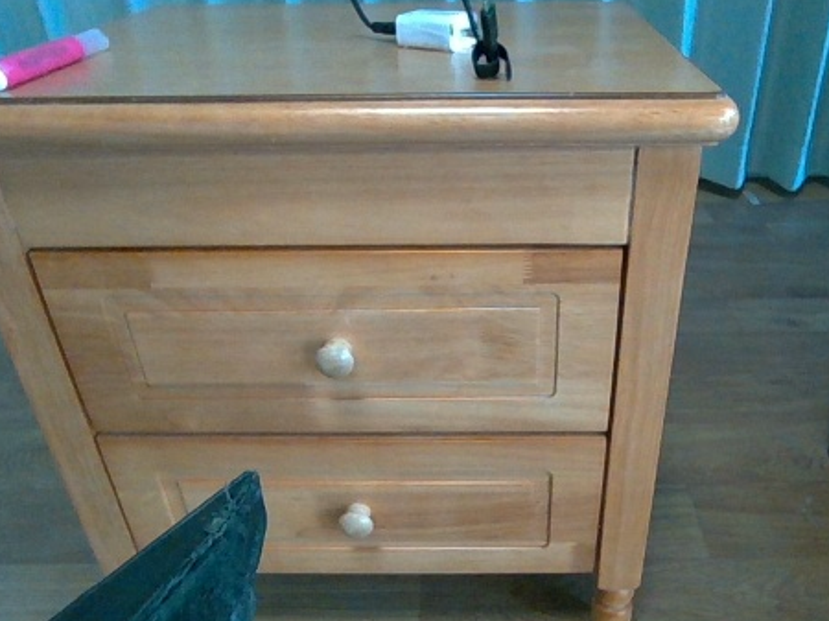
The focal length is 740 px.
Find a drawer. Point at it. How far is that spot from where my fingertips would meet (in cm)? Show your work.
Where the fingertips would meet: pixel (550, 491), depth ≈ 10.0 cm
Drawer: pixel (457, 502), depth ≈ 56.0 cm
Ahead = object depth - fingertip depth = 56.0 - 10.0 = 46.0 cm
Right of the fingertips ≈ -3.5 cm
Down from the fingertips ≈ 11.1 cm
Straight-line distance = sqrt(ahead^2 + right^2 + down^2) = sqrt(46.0^2 + (-3.5)^2 + 11.1^2) = 47.4 cm
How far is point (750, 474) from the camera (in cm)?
85.5
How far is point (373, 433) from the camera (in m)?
0.526
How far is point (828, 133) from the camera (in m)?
1.602
